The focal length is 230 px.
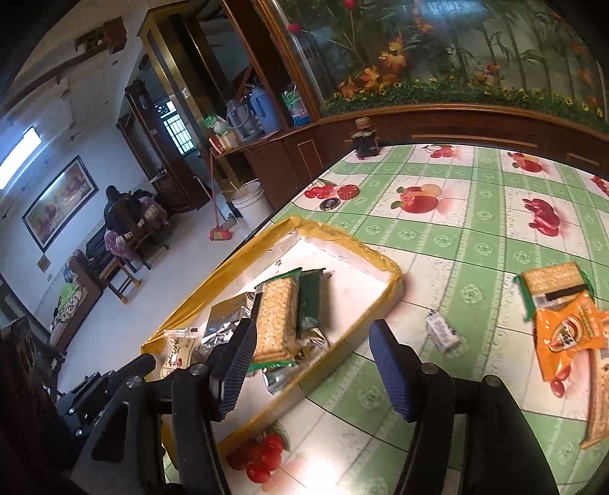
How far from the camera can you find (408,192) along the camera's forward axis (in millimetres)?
344

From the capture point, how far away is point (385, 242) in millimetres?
285

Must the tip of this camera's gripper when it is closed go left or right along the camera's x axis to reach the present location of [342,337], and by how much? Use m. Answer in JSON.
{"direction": "right", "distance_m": 0.023}

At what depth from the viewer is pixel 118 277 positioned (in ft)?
9.379

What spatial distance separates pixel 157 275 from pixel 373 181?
2720mm

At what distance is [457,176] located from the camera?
0.330 meters

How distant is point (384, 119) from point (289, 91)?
0.621m

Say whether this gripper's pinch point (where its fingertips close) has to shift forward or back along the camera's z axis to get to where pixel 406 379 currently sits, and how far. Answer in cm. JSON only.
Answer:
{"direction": "back", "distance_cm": 5.8}

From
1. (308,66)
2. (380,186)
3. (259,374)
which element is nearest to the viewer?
(259,374)

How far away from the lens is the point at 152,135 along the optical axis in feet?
8.413

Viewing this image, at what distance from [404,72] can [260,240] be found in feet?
3.750

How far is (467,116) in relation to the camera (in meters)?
0.732

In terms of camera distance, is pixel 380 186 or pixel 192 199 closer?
pixel 380 186

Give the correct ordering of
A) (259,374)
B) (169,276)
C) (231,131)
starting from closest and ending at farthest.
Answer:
(259,374) → (231,131) → (169,276)

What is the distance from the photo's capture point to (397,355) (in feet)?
0.276

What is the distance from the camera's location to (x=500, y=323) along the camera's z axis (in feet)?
0.506

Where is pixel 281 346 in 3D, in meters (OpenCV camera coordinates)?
(-0.022, 0.064, 0.170)

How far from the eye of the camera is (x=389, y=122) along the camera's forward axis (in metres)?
0.999

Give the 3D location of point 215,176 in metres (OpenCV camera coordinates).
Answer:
(-0.957, -0.858, 2.115)

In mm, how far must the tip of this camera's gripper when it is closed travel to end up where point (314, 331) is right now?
90

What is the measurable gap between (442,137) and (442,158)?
745 mm

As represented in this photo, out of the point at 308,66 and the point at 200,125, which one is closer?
the point at 308,66

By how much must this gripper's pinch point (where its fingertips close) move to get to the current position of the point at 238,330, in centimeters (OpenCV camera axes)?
(-3.6, -0.4, -2.3)

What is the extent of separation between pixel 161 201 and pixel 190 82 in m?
3.019

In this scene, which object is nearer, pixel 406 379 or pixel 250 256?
pixel 406 379

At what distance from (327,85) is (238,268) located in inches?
51.96

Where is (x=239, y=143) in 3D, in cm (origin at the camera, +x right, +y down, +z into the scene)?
(-54.1, -90.9, 157.5)
